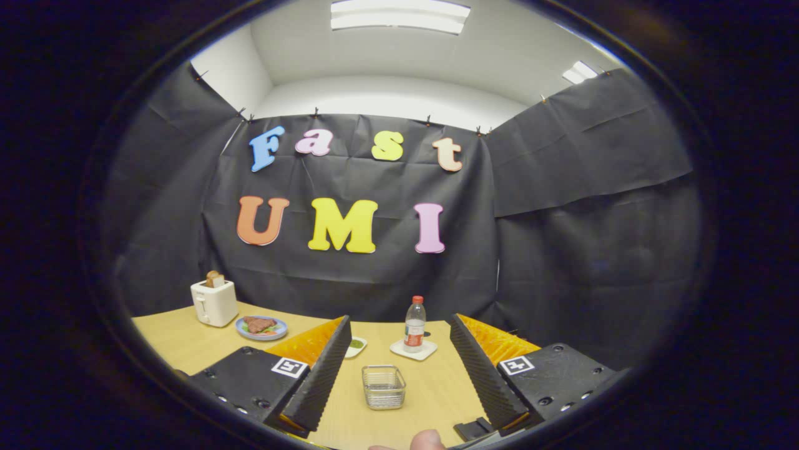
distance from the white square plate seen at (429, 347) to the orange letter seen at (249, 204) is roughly 121.9 cm
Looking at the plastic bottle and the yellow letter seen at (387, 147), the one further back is the yellow letter.
